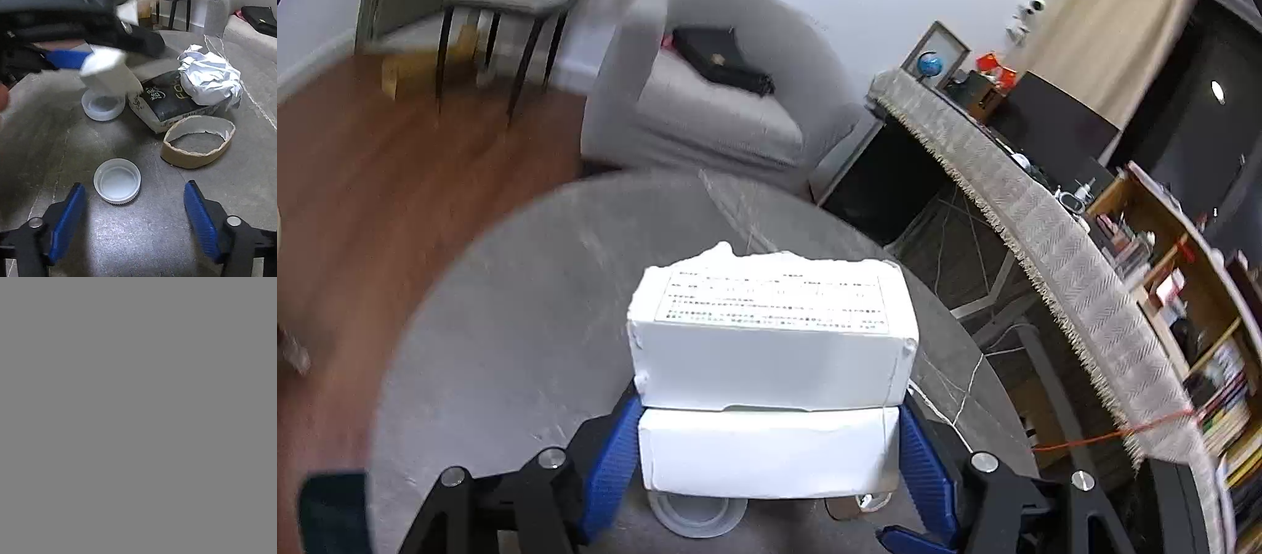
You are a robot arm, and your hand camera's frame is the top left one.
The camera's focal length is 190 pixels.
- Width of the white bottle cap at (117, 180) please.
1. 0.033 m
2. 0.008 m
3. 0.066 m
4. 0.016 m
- 1
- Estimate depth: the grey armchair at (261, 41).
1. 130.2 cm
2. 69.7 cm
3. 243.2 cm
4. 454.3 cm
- 2
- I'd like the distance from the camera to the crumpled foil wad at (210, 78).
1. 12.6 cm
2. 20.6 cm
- 1
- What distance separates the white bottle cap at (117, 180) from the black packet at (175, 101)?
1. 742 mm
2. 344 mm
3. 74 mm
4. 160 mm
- 3
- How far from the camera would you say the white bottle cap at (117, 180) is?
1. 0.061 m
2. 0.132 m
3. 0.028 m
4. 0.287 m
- 2
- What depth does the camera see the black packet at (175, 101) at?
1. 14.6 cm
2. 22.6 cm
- 1
